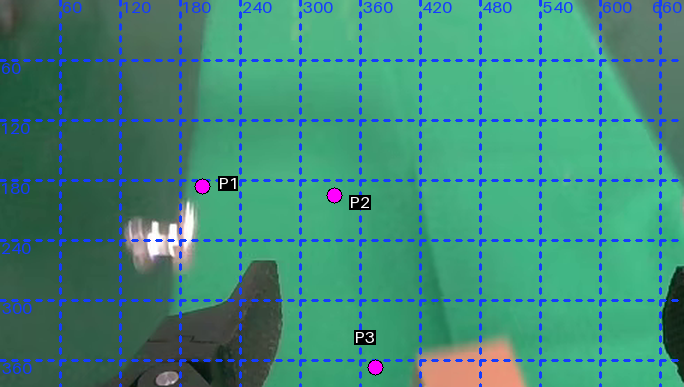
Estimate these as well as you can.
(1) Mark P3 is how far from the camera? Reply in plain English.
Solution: From where the picture was taken, mark P3 is about 22.0 inches away.
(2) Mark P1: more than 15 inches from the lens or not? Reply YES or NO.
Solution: YES
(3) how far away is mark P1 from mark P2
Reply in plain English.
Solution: In the real scene, mark P2 and mark P1 are separated by 6.0 inches, point to point.
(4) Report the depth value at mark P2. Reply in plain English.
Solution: In camera coordinates, mark P2 has a depth of 28.2 inches.
